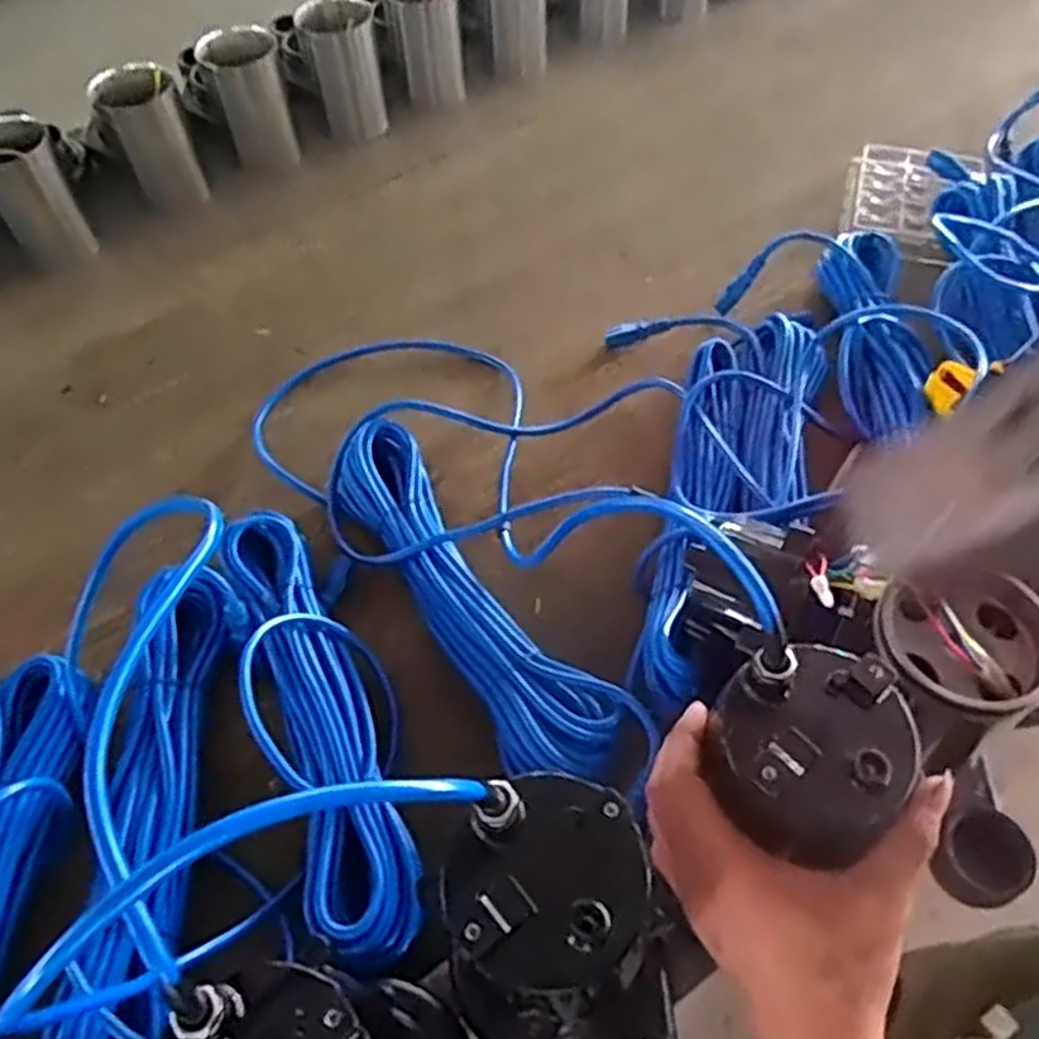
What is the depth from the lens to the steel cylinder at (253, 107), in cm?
102.3
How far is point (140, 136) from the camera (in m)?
0.947
